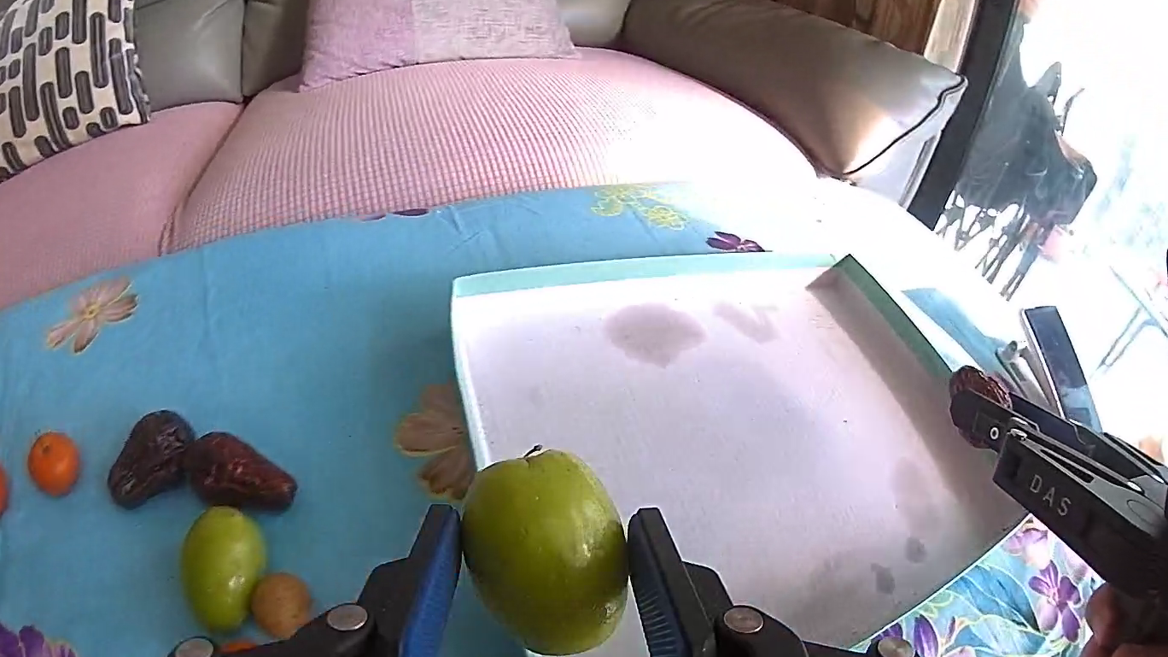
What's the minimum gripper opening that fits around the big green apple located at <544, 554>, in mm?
Best guess: 35mm.

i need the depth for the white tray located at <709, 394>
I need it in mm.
It's roughly 270mm from the lens.

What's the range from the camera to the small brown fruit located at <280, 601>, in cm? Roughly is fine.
16cm, roughly.

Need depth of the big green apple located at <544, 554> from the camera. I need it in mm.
It's about 102mm away.

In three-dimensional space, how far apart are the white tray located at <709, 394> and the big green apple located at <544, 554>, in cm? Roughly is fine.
Roughly 19cm in a straight line.

